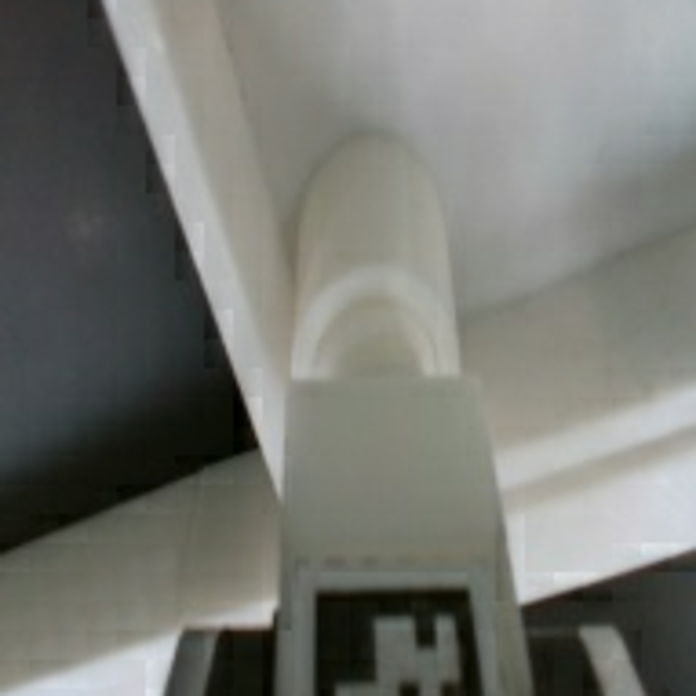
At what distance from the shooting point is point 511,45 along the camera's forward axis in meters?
0.114

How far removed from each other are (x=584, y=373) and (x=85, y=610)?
0.130 metres

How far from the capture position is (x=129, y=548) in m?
0.158

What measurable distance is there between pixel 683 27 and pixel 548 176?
1.15 inches

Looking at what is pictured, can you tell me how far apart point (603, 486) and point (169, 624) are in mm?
104

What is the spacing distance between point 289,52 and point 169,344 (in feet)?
0.191

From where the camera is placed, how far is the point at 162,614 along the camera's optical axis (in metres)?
0.146

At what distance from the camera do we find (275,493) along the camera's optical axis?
14.9cm

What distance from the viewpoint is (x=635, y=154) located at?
12.4cm

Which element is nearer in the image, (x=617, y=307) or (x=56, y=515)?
(x=617, y=307)

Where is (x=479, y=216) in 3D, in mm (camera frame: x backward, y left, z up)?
(-130, -30, 17)

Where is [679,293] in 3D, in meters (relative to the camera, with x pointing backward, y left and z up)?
(-0.124, -0.072, 0.007)

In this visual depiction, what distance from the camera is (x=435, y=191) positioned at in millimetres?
126

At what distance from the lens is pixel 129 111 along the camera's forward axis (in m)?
0.124

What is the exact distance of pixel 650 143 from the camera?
0.123 m

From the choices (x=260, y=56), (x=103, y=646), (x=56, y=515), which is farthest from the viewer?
(x=56, y=515)

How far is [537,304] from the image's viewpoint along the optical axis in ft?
0.446

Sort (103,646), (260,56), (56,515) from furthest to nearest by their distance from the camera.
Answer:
(56,515) → (103,646) → (260,56)

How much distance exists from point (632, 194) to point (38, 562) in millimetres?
166

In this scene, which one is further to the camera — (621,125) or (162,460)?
(162,460)

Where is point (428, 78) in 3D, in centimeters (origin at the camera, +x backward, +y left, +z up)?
(-11.7, -1.6, 3.1)

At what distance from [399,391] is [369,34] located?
51 millimetres

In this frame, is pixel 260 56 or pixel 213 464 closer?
pixel 260 56
